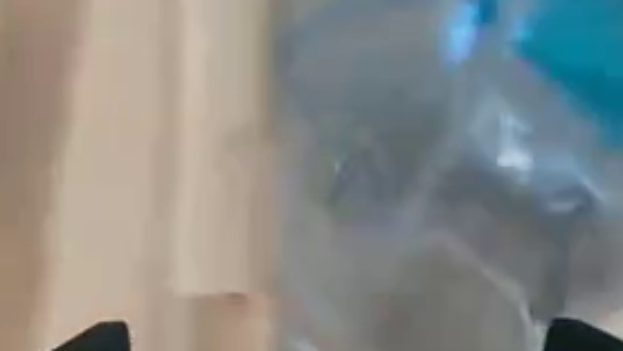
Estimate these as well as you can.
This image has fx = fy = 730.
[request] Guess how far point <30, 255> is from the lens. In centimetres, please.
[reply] 26.5
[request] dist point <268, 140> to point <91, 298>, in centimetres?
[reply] 9.3
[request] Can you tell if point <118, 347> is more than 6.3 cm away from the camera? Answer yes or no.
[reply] yes
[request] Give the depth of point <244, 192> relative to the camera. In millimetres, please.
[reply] 282
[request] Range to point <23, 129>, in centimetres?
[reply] 29.8
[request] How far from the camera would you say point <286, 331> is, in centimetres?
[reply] 24.8
